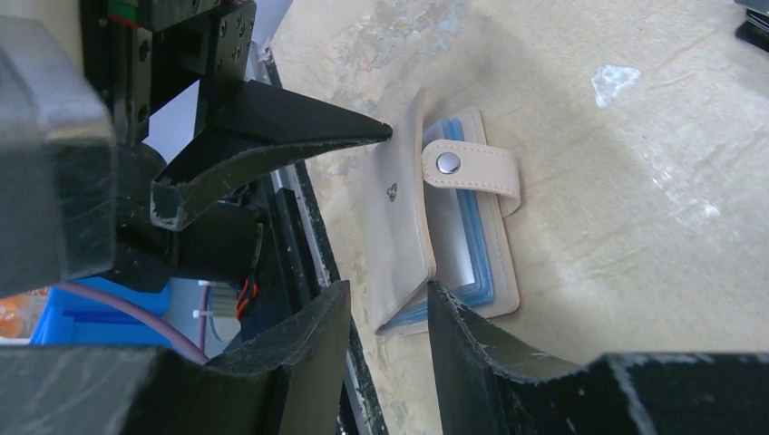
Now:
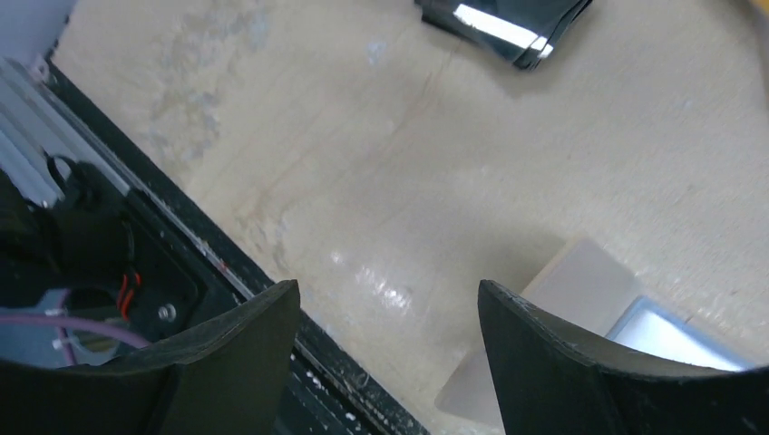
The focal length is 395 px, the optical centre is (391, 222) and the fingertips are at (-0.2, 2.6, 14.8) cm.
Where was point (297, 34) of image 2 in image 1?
[494, 41]
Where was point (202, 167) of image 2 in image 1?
[342, 188]
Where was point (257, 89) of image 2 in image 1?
[423, 106]
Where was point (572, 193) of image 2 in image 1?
out of view
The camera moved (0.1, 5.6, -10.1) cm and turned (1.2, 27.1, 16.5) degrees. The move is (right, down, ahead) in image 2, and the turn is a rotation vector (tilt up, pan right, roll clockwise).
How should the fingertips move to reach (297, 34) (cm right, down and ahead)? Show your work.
In image 1: (494, 41)
Lens distortion: small
Corrected for the turn = (494, 41) rotated by (-1.2, -27.1, -16.5) degrees = (250, 53)
Shift in x = 250 - 297 = -47 px
Pixels from centre = 250 - 391 = -141 px
Depth = (focal length * move right - pixels from centre * move ahead) / shift = (395 * 0.1 - (-141) * (-10.1)) / (-47) = (39.5 - 1424.1) / (-47) = -1384.6 / (-47) = 29.5 cm
Right of the camera = (x - centre x) * depth / focal length = (297 - 391) * 29.5 / 395 = -7.0 cm
Down from the camera = (y - centre y) * depth / focal length = (34 - 222) * 29.5 / 395 = -14.0 cm
Offset = (right, down, depth) - fingertips = (-7.0, -14.0, 29.5) - (-0.2, 2.6, 14.8) = (-6.8, -16.6, 14.7) cm
If I closed now, would that point be between the fingertips? no
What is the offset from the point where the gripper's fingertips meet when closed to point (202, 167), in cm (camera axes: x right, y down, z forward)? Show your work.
In image 1: (342, 188)
Lens distortion: small
Corrected for the turn = (342, 188) rotated by (-1.2, -27.1, -16.5) degrees = (117, 240)
Shift in x = 117 - 202 = -85 px
Pixels from centre = 117 - 391 = -274 px
Depth = (focal length * move right - pixels from centre * move ahead) / shift = (395 * 0.1 - (-274) * (-10.1)) / (-85) = (39.5 - 2767.4) / (-85) = -2727.9 / (-85) = 32.1 cm
Right of the camera: about -15.5 cm
Down from the camera: about -4.6 cm
Offset = (right, down, depth) - fingertips = (-15.5, -4.6, 32.1) - (-0.2, 2.6, 14.8) = (-15.3, -7.2, 17.3) cm
If I closed now, would that point be between the fingertips? no
